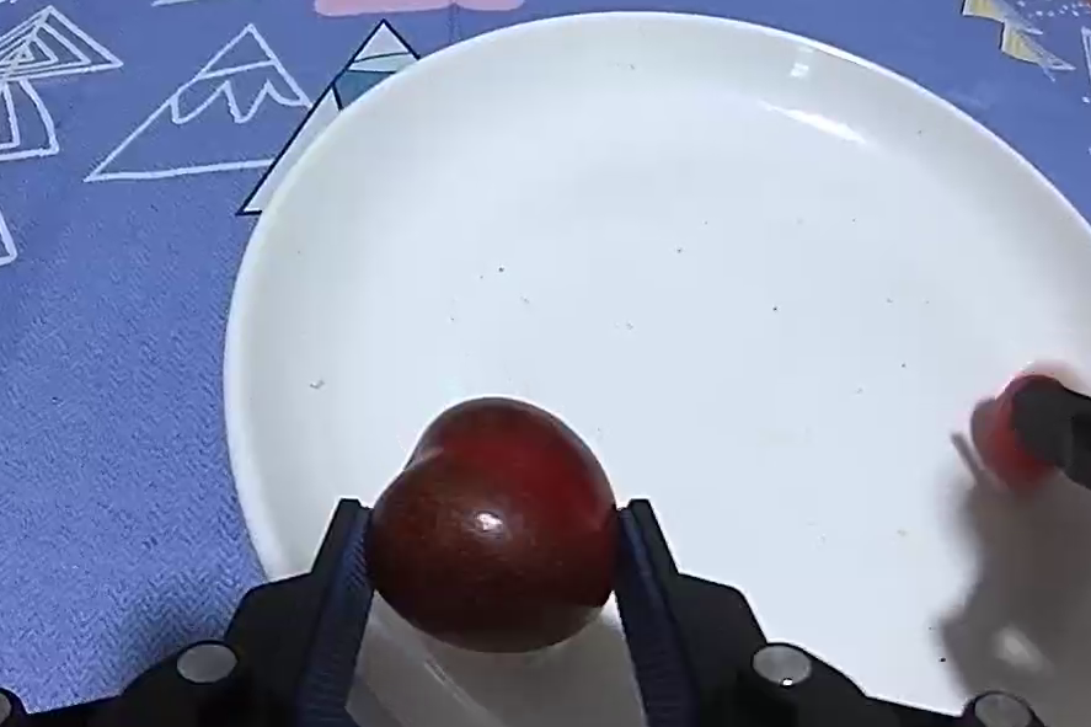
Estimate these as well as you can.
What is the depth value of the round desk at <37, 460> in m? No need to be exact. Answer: 0.16
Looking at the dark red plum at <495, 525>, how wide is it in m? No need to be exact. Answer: 0.04
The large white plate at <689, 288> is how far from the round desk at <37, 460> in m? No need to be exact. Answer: 0.18
